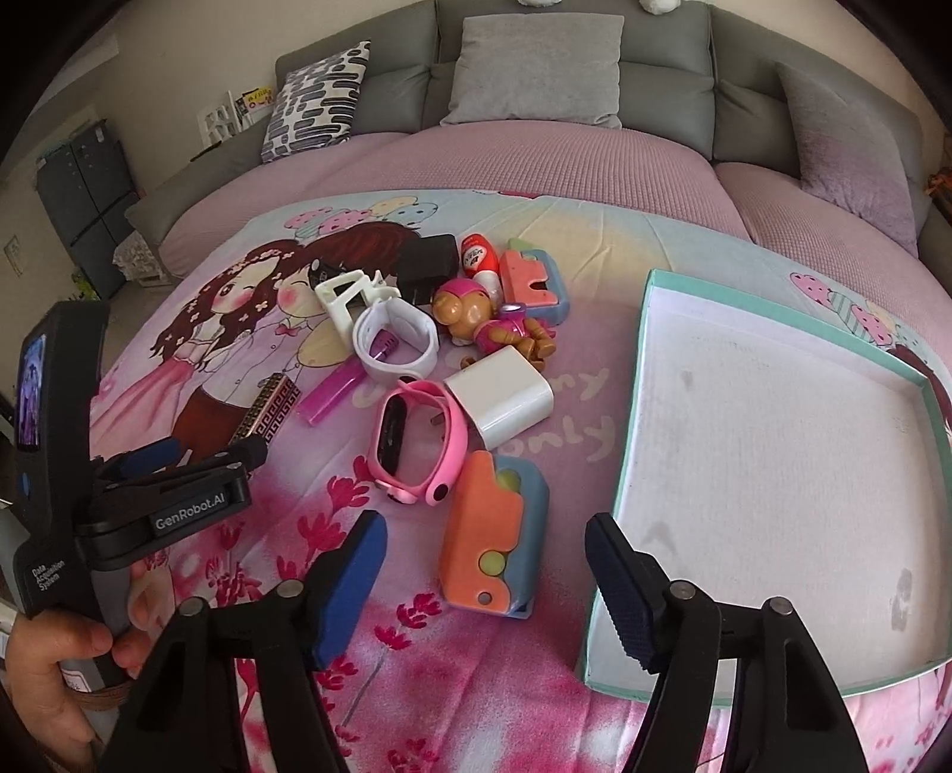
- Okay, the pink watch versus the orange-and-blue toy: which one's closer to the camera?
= orange-and-blue toy
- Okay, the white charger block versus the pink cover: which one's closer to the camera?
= white charger block
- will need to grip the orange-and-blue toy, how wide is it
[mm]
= 41
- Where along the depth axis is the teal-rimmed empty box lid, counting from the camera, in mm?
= 153
